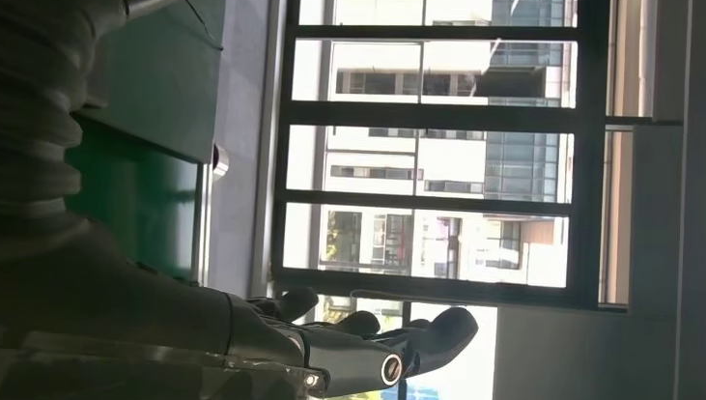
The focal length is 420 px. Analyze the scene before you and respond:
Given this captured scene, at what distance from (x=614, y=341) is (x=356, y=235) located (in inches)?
62.10

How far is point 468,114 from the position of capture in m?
2.539

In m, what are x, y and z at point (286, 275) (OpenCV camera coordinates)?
(-0.427, 0.490, 2.681)

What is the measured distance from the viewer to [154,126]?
551 millimetres

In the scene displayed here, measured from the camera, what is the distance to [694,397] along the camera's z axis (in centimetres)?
196.9

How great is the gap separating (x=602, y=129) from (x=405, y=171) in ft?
3.791

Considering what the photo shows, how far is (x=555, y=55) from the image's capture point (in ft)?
8.078

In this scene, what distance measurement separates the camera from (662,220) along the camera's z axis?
2207mm

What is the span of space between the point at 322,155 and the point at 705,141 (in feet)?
6.956

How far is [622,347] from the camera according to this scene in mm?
2181

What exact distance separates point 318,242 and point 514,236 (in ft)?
3.960

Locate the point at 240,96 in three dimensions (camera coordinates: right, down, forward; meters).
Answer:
(-0.623, -0.578, 2.357)

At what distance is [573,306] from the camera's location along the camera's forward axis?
2.291m

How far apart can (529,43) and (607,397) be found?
2.069m

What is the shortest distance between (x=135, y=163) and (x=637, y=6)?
2884mm

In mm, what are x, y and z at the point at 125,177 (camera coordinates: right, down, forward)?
(-286, -28, 529)

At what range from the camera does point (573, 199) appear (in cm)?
235.9

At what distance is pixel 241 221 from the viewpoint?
239.0cm
